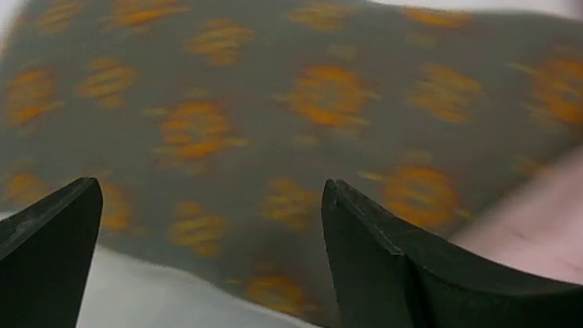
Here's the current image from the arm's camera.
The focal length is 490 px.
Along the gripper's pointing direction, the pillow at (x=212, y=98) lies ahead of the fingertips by 6.8 centimeters.
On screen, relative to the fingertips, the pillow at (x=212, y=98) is higher.
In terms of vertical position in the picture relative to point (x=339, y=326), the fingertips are further up.
